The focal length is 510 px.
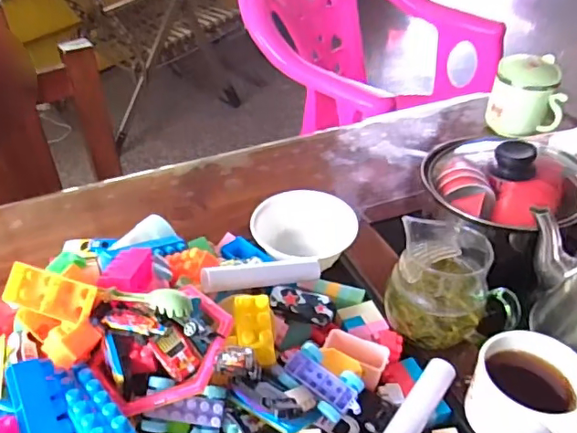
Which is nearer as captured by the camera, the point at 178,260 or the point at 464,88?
the point at 178,260

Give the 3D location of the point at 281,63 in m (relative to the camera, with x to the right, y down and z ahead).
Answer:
(-0.022, -0.354, 1.254)

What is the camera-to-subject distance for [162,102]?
2.70 m

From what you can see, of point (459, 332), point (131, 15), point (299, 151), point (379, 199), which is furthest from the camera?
point (131, 15)

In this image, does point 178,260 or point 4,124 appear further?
point 4,124

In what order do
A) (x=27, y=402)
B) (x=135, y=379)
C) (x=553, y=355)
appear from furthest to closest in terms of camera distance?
1. (x=553, y=355)
2. (x=135, y=379)
3. (x=27, y=402)

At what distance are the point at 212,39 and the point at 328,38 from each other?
38.61 inches

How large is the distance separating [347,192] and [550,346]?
12.61 inches

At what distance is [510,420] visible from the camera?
0.40 m

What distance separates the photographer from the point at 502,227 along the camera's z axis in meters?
0.55

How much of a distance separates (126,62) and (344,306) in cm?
224.3

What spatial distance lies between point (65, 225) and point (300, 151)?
0.35 meters

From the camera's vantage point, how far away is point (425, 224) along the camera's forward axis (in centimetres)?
49.3

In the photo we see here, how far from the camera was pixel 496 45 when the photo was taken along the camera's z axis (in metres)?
1.52

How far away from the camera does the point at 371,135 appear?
834 millimetres

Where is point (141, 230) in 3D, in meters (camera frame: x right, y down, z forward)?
(-0.166, 0.016, 0.562)

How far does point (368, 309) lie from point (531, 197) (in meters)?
0.20

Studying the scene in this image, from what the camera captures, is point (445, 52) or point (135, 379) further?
point (445, 52)

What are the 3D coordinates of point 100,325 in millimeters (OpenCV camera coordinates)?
(-146, 84, 378)

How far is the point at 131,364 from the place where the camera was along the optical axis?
0.37 meters

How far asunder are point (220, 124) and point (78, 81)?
5.190 ft

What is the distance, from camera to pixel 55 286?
363 mm

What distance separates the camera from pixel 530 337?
16.86 inches
